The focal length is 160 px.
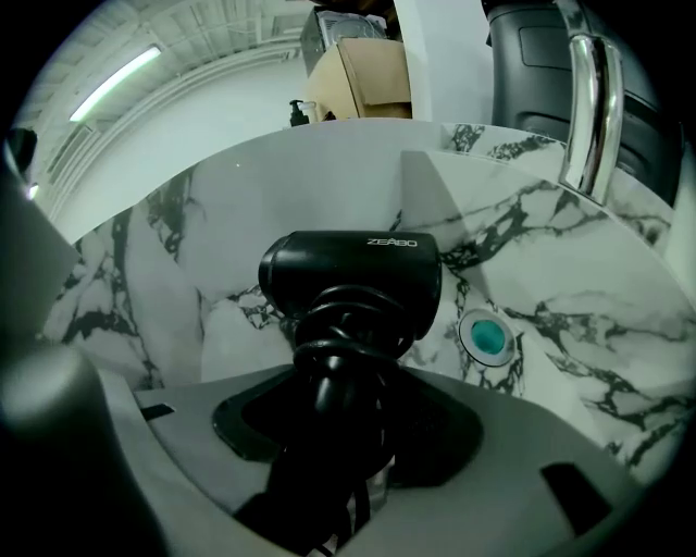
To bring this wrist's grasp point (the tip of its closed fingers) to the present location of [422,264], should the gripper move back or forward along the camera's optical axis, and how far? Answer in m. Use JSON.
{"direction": "back", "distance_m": 0.023}

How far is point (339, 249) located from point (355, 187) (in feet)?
0.433

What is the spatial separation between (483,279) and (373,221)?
0.159 meters

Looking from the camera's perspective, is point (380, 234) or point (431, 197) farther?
point (431, 197)

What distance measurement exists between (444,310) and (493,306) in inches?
2.24

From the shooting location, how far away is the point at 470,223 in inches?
5.37

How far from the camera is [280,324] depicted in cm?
16.3

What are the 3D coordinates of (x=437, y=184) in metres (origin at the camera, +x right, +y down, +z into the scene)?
(0.097, -0.108, 0.152)

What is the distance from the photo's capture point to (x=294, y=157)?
137mm

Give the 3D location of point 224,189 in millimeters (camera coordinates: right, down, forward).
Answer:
(-122, -91, 126)

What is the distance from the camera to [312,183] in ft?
0.530

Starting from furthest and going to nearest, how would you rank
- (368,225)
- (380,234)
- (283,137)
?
(368,225) > (283,137) > (380,234)

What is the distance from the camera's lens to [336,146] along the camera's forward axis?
0.145 meters

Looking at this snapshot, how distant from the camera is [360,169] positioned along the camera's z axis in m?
0.172

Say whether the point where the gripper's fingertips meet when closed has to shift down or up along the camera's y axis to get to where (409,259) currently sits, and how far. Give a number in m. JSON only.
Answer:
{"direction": "up", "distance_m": 0.066}

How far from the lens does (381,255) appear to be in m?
0.090

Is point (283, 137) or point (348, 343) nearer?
point (348, 343)

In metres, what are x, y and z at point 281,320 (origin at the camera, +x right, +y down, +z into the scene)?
(-0.073, 0.041, 0.167)

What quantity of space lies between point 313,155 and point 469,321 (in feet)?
0.738

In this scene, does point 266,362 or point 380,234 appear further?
point 266,362

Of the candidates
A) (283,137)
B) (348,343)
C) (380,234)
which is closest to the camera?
(348,343)

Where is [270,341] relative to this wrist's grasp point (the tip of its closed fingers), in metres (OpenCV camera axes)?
(-0.072, 0.006, 0.044)

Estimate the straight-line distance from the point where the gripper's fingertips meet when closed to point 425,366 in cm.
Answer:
6.9

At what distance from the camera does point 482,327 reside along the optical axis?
12.4cm

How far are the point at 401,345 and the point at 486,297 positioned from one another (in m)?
0.132

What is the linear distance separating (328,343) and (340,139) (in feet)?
0.633

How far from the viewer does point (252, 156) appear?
0.392ft
